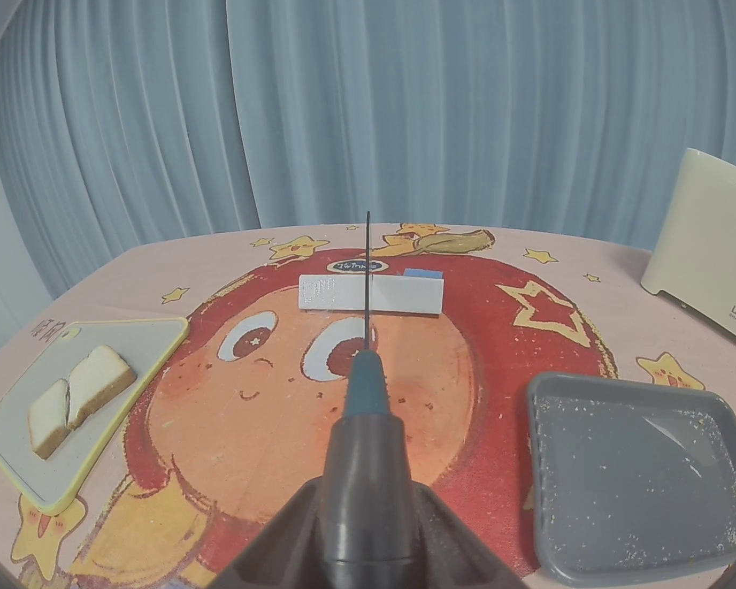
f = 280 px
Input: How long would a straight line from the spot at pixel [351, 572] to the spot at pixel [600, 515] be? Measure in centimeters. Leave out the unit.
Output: 11.2
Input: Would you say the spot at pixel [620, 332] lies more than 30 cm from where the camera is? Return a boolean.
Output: false
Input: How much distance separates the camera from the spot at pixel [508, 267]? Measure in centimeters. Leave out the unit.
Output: 27.5
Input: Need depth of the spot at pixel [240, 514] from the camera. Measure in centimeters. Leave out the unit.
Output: 9.3
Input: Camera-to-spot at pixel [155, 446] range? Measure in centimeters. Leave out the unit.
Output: 12.3
